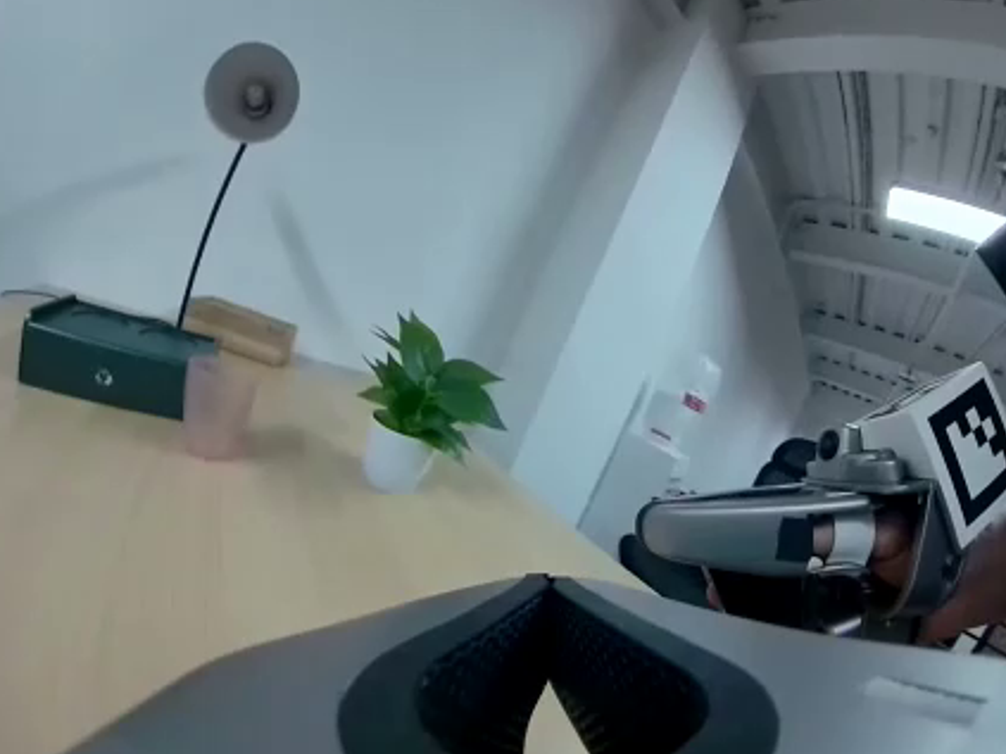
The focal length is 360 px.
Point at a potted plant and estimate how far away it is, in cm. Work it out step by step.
Location: (424, 396)
Endpoints: (375, 404), (489, 397)
Size in the image = √((489 - 375)² + (404 - 397)²) = 114 px
Real size ≈ 13.2 cm
Depth = focal length · real size / size in the image = 360 · 13.2 / 114 = 41.7 cm
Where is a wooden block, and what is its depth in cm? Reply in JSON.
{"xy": [243, 331], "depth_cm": 60.4}
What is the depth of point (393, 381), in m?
0.38
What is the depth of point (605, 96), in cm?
108.0
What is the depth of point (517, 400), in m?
1.19
